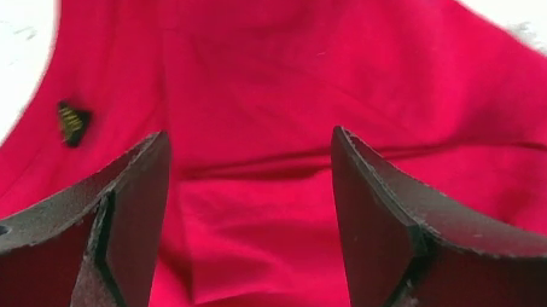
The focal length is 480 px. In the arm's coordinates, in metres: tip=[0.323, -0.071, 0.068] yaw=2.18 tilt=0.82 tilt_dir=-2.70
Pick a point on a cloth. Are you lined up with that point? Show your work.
Cloth: at (231, 22)
Going straight down, the gripper lands at: (229, 120)
Gap right in the picture ~ 0.001 m
Gap up in the picture ~ 0.041 m
Picture right, in the arm's axes = (cos(yaw), sin(yaw)) = (cos(2.18), sin(2.18)) = (-0.572, 0.820)
Picture up, in the arm's axes = (-sin(yaw), cos(yaw)) = (-0.820, -0.572)
Move = gap right * picture right + gap up * picture up = 0.001 * (-0.572, 0.820) + 0.041 * (-0.820, -0.572) = (-0.034, -0.023) m
Target = tip + move = (0.323, -0.071) + (-0.034, -0.023) = (0.289, -0.094) m
Distance to move = sqrt((-0.034)**2 + (-0.023)**2) = 0.041 m
Lined up (within 0.02 m)? 0.041 >= 0.02, so no
